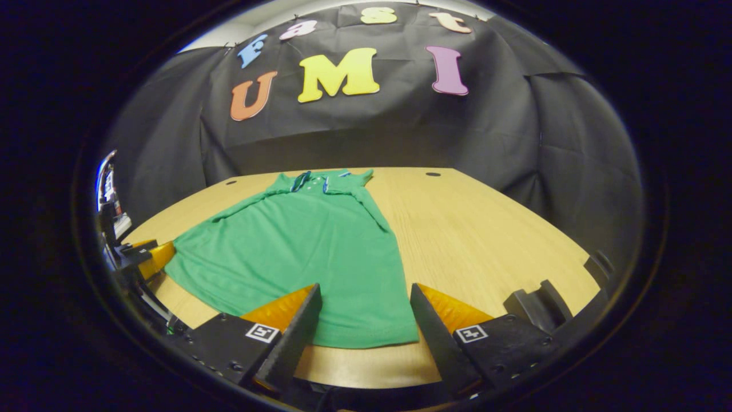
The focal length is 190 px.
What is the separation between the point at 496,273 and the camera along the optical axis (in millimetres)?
175

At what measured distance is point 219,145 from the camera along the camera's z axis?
69.9 centimetres

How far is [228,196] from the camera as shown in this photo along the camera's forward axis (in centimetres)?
48.3

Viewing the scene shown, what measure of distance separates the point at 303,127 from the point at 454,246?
2.413 feet

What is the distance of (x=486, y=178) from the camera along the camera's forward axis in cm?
64.2

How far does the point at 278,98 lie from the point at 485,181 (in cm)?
102.0

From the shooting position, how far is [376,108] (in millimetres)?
598

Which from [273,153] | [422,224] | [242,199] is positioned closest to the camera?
[422,224]

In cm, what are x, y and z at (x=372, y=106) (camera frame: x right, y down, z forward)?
(1.7, -45.9, 59.6)

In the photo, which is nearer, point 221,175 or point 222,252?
point 222,252

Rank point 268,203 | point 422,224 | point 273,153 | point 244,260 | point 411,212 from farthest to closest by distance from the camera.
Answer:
point 273,153
point 268,203
point 411,212
point 422,224
point 244,260

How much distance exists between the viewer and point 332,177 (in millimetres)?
561

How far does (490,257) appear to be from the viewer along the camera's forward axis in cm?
20.5

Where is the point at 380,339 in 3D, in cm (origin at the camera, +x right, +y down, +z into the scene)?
(1.0, 12.1, 11.7)

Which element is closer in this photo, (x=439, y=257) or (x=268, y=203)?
(x=439, y=257)

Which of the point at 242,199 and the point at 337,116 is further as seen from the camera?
the point at 337,116

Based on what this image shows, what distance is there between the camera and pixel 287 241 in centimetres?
26.3

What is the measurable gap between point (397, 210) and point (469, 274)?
0.203 m

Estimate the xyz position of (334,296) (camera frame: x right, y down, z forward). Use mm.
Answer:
(-34, 99, 166)

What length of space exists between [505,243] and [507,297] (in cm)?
12.1

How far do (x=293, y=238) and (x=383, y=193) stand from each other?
0.257 meters

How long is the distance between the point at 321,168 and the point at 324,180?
25.5 cm

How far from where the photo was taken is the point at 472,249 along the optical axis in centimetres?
22.7
